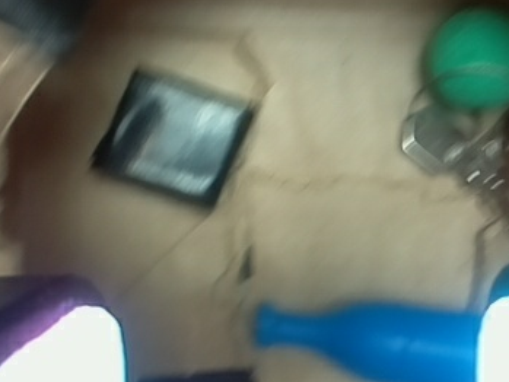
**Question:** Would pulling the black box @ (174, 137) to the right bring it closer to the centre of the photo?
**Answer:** Yes.

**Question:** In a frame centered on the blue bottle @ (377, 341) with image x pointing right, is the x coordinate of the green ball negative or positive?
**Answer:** Positive.

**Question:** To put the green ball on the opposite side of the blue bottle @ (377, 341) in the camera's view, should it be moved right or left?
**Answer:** Left.

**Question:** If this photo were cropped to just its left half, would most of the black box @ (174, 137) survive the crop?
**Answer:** Yes.

